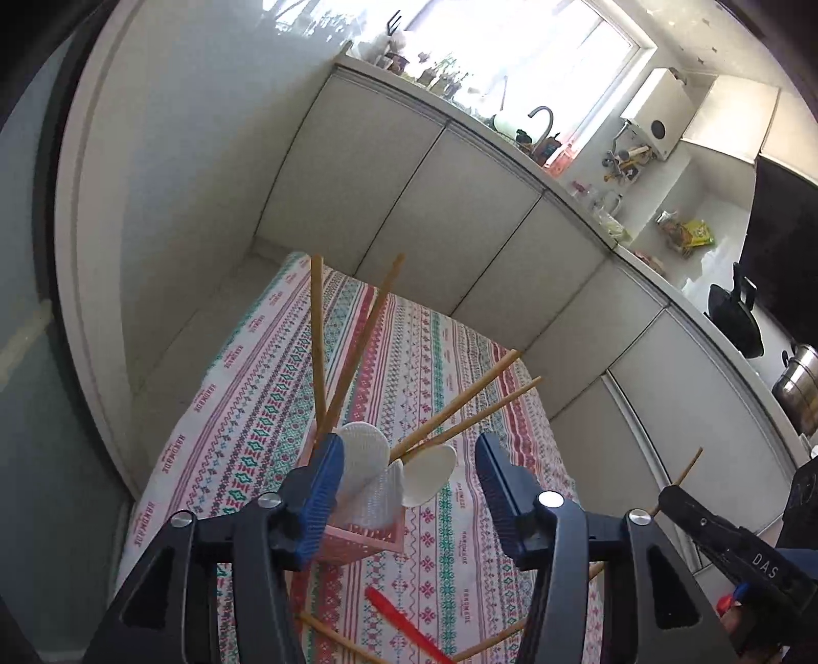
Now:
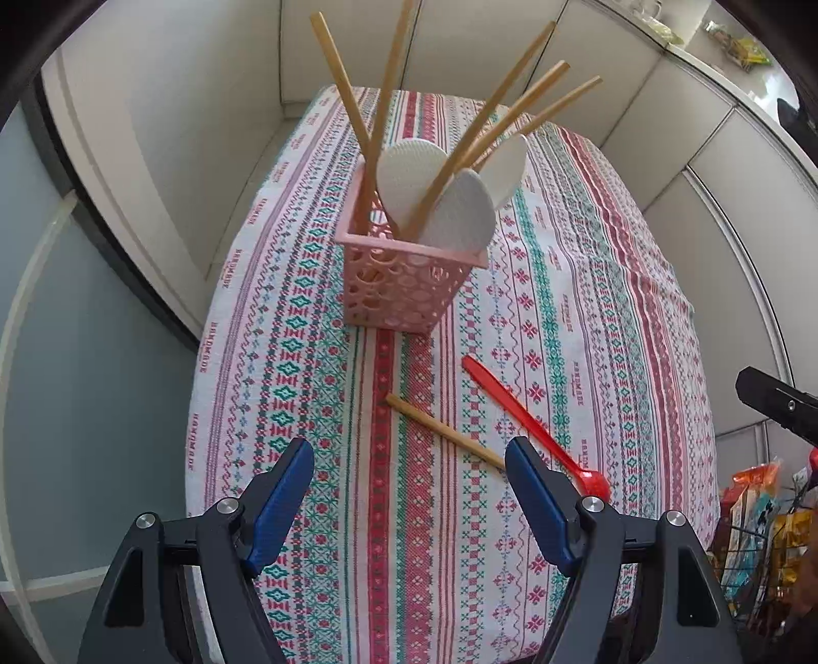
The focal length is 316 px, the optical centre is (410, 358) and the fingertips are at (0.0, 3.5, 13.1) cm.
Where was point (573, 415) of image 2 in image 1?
[460, 631]
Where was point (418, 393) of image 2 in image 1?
[326, 612]
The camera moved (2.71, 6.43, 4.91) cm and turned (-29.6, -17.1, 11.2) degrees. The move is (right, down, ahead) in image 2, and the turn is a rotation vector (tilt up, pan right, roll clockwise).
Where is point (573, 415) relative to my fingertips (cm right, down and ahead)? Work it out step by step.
In image 1: (460, 631)
Lens distortion: too large to triangulate
Estimated depth ≈ 24.9 cm
Right of the camera ≈ 14.4 cm
Down from the camera ≈ 5.0 cm
From the fingertips = (right, down, depth) - fingertips = (14.4, 5.0, 24.9) - (0.0, 3.5, 13.1) = (14.4, 1.5, 11.8) cm
If I closed now, would that point be between the fingertips? no
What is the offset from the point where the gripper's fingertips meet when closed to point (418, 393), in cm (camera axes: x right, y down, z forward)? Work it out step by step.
In image 1: (326, 612)
Lens distortion: too large to triangulate
Estimated depth ≈ 23.0 cm
Right of the camera = (x - centre x) * depth / focal length = (418 - 410) * 23.0 / 316 = 0.6 cm
Down from the camera = (y - centre y) * depth / focal length = (393 - 358) * 23.0 / 316 = 2.5 cm
From the fingertips = (right, down, depth) - fingertips = (0.6, 2.5, 23.0) - (0.0, 3.5, 13.1) = (0.6, -1.0, 9.9) cm
If I closed now, would that point be between the fingertips? no
